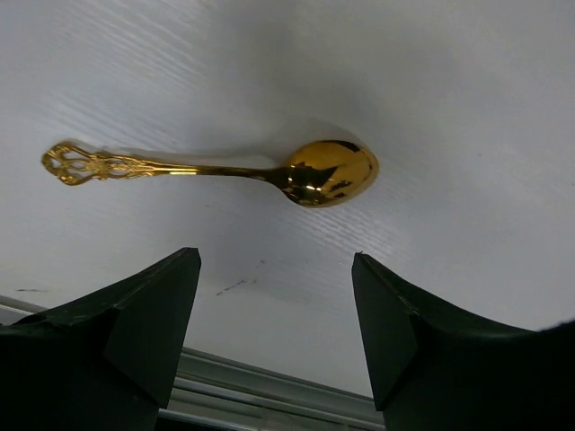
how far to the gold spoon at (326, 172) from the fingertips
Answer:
about 49 mm
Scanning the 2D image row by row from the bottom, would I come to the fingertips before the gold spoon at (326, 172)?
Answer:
yes
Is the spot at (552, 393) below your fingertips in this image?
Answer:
yes
